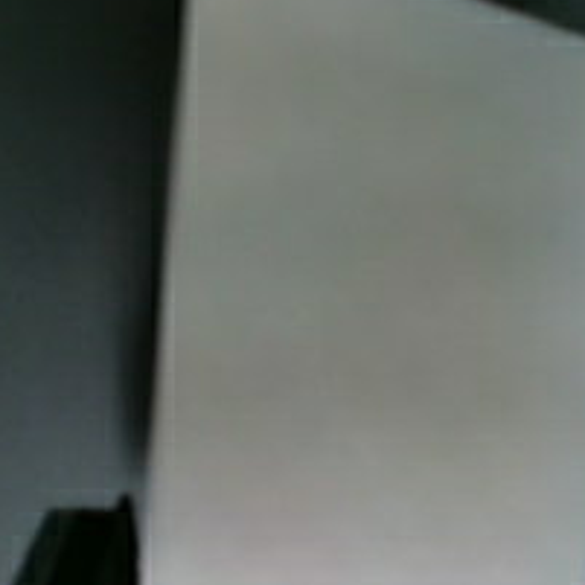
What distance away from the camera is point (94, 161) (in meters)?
0.087

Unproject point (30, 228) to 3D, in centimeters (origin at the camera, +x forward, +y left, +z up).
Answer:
(8.9, 5.1, 0.7)

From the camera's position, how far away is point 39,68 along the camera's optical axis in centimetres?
8.5

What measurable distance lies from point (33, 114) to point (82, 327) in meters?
0.024

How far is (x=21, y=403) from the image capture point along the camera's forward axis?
9.5 centimetres

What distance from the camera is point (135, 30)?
0.083 m

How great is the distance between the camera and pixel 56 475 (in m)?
0.097

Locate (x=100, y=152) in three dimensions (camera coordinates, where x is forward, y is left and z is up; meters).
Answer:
(0.087, 0.036, 0.015)

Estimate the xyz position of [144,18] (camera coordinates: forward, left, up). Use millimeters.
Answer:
(83, 27, 28)

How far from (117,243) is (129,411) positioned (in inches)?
0.78

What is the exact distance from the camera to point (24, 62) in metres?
0.085

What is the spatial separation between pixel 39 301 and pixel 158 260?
2.5 centimetres

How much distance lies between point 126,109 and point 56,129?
13mm

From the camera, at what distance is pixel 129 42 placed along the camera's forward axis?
0.084 meters

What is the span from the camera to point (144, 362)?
0.093 meters

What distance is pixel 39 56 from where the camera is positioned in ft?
0.277

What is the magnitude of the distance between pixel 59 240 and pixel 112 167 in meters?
0.014
